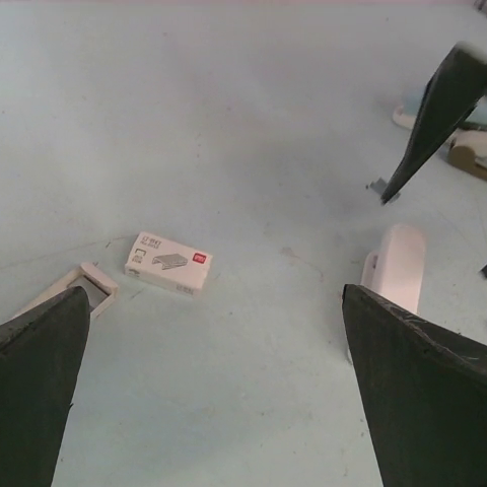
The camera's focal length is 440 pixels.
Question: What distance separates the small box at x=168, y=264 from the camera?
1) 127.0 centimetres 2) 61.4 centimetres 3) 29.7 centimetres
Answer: 3

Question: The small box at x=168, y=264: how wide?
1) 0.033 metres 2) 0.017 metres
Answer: 1

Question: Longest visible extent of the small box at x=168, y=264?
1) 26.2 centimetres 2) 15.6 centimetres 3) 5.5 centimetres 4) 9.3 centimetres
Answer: 3

